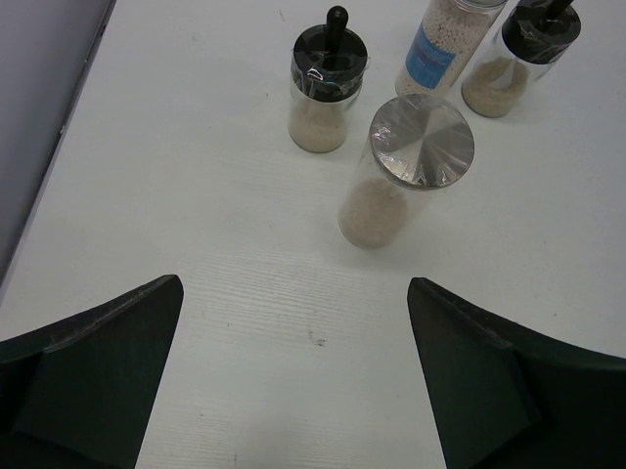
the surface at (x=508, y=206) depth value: 39.7 cm
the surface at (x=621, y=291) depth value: 37.8 cm
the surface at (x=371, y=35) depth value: 45.0 cm
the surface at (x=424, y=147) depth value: 23.4 cm
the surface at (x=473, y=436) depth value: 9.3 cm
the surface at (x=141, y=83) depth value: 40.6 cm
